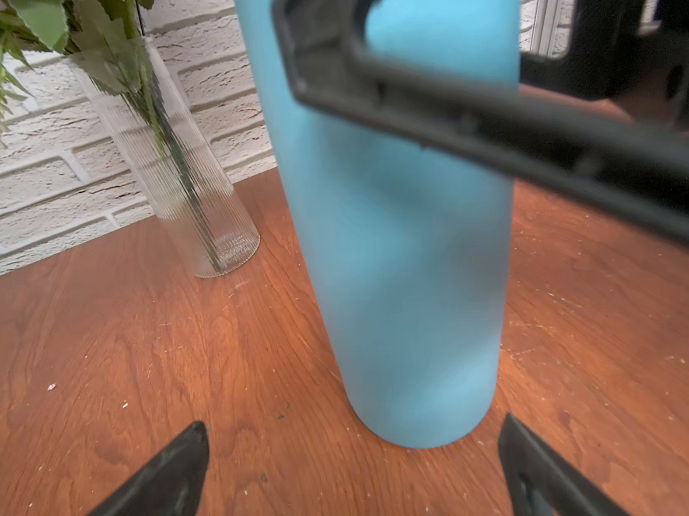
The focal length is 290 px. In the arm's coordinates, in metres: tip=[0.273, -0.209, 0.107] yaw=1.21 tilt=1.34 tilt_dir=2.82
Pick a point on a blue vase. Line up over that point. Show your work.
Blue vase: pixel (402, 214)
Where the gripper would land: (389, 511)
Error right in the picture ~ 0.024 m
Error up in the picture ~ 0.042 m
Picture right, in the arm's axes = (cos(yaw), sin(yaw)) = (cos(1.21), sin(1.21)) = (0.353, 0.936)
Picture up, in the arm's axes = (-sin(yaw), cos(yaw)) = (-0.936, 0.353)
Move = error right * picture right + error up * picture up = 0.024 * (0.353, 0.936) + 0.042 * (-0.936, 0.353) = (-0.031, 0.037) m
New position = tip + move = (0.273, -0.209) + (-0.031, 0.037) = (0.242, -0.172) m
Distance to move = sqrt((-0.031)**2 + 0.037**2) = 0.048 m
Lined up to begin with (within 0.02 m)? 0.048 >= 0.02, so no
